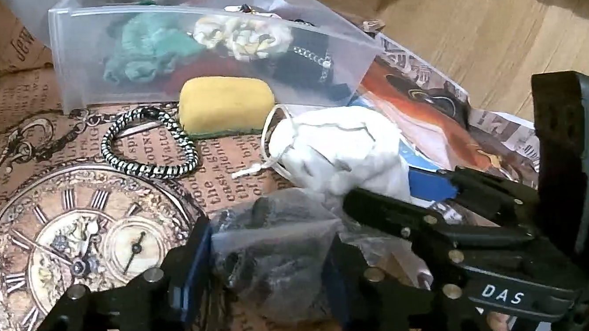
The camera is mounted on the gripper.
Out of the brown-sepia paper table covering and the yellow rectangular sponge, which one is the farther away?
yellow rectangular sponge

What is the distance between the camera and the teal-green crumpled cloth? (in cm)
14.8

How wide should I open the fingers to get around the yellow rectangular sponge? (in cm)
4.0

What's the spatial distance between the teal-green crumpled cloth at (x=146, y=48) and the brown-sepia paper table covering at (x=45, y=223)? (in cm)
11.9

